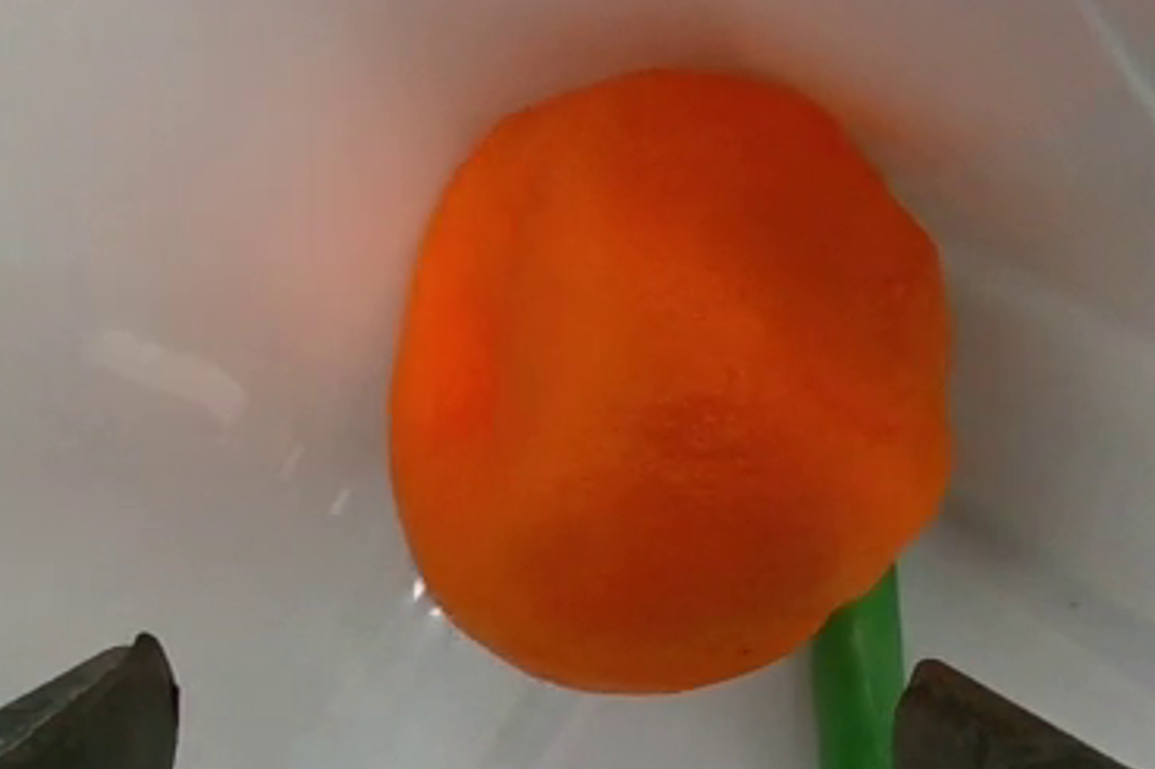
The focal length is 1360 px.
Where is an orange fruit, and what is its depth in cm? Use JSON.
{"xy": [673, 318], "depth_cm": 13.7}
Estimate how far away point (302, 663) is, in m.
0.22
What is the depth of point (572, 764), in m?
0.21
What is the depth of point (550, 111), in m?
0.15
